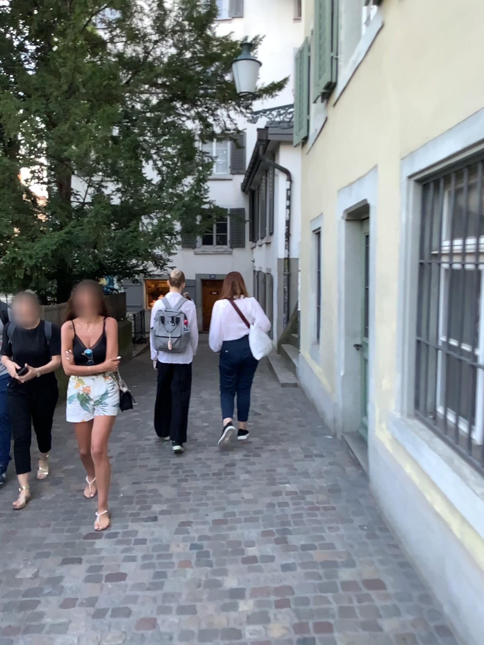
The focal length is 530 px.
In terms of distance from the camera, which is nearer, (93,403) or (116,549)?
(116,549)

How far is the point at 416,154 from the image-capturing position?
2.76m

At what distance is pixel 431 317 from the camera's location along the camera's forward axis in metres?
3.05

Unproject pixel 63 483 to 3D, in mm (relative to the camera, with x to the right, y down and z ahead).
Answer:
(-1408, 1332, 4223)

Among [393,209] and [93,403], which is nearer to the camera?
[393,209]

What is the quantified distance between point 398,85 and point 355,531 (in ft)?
8.60

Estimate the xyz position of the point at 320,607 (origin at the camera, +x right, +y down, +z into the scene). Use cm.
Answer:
(36, 134, 246)

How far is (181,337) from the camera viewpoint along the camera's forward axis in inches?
194

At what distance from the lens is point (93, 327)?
140 inches

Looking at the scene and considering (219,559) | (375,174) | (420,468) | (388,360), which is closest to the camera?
(420,468)

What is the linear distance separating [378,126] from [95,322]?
89.1 inches

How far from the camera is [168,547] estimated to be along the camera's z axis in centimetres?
312

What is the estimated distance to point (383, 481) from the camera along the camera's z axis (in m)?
3.43

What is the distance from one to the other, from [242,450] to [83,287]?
219 centimetres

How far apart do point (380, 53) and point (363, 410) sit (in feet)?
9.88

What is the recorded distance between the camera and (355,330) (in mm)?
4941

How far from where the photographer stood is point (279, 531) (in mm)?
3240

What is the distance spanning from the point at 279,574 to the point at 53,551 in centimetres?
135

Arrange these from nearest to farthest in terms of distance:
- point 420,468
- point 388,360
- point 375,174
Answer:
point 420,468 → point 388,360 → point 375,174

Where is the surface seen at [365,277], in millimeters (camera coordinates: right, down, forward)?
(1102, -339, 4723)

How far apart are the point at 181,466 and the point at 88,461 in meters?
1.14

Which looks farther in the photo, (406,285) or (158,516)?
(158,516)

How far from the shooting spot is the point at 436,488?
2.50 meters
